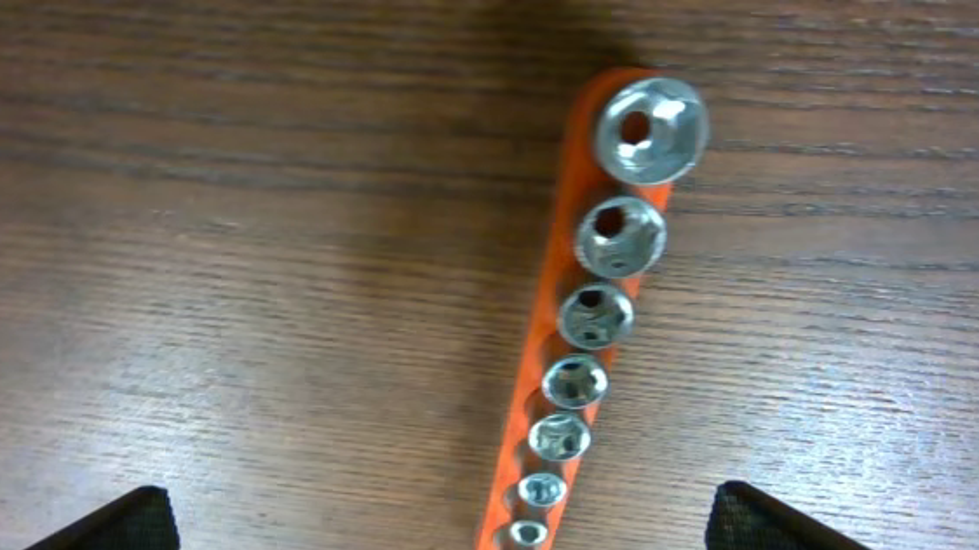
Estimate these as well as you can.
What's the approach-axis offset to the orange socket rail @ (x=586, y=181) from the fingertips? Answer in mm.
Around 20 millimetres forward.
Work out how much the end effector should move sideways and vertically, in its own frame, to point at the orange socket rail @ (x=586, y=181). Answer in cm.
The gripper should go 2.3 centimetres right and 5.1 centimetres up.
